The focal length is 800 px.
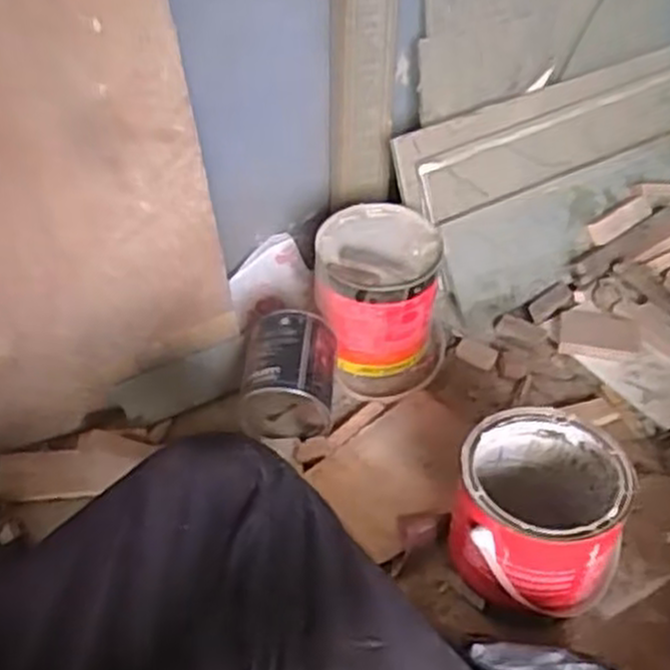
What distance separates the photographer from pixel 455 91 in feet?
3.492

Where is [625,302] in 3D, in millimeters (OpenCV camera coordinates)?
(387, -41, 1099)

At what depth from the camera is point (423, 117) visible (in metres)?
1.046

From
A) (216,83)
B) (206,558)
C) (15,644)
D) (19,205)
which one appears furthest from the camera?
(216,83)

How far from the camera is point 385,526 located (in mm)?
850

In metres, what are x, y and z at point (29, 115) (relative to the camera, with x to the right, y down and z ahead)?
(-0.295, -0.211, 0.767)

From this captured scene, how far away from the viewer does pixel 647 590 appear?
81.2 cm

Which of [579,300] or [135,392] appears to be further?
[579,300]

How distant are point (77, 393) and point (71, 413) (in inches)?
1.14

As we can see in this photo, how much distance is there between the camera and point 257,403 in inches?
35.62

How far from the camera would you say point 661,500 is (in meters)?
0.891

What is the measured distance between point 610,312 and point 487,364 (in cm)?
19.5

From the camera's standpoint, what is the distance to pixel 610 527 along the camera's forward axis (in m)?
0.689

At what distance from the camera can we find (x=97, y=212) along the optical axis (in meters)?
0.850

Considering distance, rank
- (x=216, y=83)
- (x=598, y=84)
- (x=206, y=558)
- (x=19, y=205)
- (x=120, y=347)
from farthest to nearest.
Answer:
(x=598, y=84)
(x=216, y=83)
(x=120, y=347)
(x=19, y=205)
(x=206, y=558)

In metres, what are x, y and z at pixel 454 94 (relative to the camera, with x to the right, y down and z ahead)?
(0.152, -0.310, 1.065)

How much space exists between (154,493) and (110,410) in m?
0.476

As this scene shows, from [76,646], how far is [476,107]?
0.865m

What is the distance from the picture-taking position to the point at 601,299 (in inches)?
43.44

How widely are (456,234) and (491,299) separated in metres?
0.098

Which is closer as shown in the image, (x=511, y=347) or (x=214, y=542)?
(x=214, y=542)

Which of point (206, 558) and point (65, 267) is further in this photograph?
point (65, 267)

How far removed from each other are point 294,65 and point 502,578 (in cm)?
63.7
